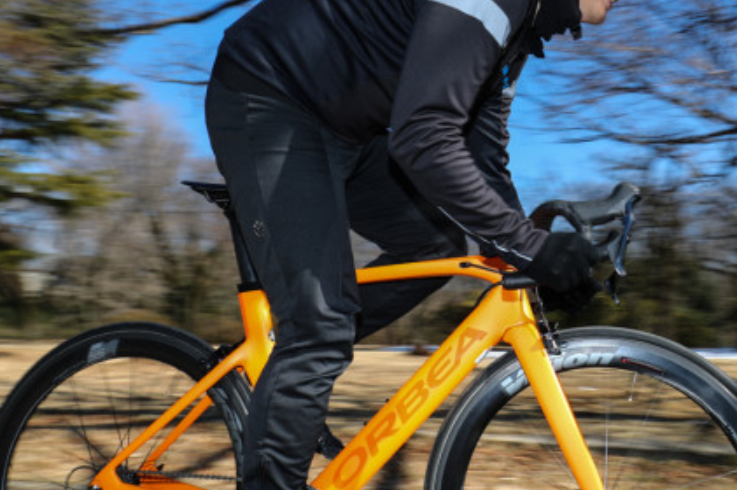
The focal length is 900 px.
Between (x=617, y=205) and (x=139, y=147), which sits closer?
(x=617, y=205)

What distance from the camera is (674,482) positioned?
2939mm

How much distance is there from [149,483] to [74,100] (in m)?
18.2

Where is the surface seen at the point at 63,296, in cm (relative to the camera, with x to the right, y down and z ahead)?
(-773, 131, 2385)

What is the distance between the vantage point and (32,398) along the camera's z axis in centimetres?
290

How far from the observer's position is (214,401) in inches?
108

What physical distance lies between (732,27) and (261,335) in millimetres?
4645

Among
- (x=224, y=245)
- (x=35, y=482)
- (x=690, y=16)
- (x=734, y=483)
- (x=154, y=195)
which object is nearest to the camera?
(x=734, y=483)

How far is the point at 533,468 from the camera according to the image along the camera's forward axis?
10.8 feet

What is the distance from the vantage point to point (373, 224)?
9.60ft

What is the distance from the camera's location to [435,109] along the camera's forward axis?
7.22ft

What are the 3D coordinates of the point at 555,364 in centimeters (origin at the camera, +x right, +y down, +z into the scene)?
(50, 32, 238)

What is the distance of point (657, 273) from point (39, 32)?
12.2 m

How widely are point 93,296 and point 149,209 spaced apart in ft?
10.6

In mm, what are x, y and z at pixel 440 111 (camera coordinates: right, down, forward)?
(178, -330, 2207)

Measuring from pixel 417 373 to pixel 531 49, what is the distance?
96cm

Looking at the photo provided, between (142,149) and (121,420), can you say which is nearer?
(121,420)

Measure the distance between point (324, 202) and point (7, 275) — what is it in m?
21.4

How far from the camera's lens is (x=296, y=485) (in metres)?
2.42

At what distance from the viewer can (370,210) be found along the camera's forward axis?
2929 millimetres

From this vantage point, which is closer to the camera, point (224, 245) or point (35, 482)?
point (35, 482)

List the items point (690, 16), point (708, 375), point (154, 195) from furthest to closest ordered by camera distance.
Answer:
point (154, 195) > point (690, 16) > point (708, 375)

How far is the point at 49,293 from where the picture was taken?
936 inches
